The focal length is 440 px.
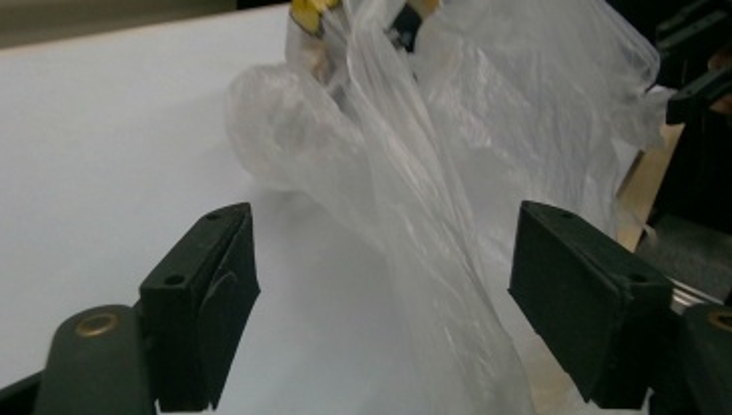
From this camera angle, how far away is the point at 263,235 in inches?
10.12

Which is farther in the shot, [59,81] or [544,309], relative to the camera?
[59,81]

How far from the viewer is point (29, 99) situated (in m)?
0.334

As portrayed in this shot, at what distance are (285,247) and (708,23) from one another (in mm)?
365

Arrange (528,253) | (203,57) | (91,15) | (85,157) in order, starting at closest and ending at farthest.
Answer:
(528,253)
(85,157)
(203,57)
(91,15)

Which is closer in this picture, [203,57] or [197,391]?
[197,391]

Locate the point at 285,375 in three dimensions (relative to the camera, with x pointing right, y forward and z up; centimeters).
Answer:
(-3.6, 19.2, -7.5)

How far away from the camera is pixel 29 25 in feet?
4.229

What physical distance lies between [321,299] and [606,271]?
0.173 metres

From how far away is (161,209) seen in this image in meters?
0.261

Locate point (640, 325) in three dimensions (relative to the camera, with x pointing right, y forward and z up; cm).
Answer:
(4.0, 6.6, -1.7)

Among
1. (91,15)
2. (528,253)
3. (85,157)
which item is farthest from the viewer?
(91,15)

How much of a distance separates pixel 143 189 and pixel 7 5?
1.449 meters

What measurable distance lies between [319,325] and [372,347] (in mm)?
28

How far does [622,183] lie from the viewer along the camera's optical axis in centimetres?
37.1

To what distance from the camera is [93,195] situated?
26.2cm

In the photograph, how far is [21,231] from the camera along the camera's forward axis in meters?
0.231

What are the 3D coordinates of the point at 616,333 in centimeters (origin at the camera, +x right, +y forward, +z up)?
(3.7, 6.7, -1.9)

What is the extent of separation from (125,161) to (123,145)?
0.072ft

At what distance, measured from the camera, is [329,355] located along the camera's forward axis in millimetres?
203

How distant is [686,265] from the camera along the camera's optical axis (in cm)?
132.7

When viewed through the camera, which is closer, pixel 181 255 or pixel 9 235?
pixel 181 255

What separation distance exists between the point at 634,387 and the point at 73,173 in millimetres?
315
